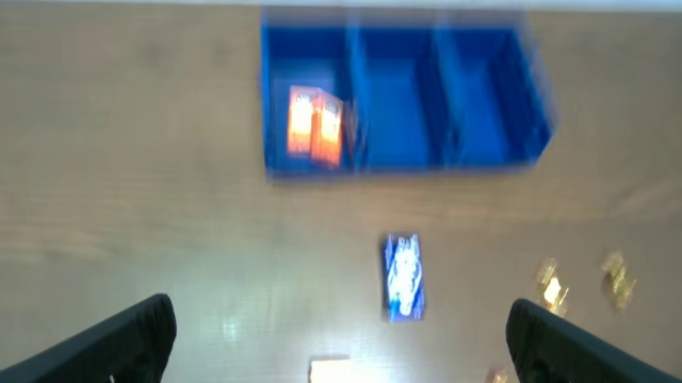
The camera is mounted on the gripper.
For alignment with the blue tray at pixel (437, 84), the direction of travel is right.
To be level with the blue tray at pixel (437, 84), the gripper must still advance 33.0 centimeters.
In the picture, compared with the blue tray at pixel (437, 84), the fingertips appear lower.
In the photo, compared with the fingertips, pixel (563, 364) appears lower.
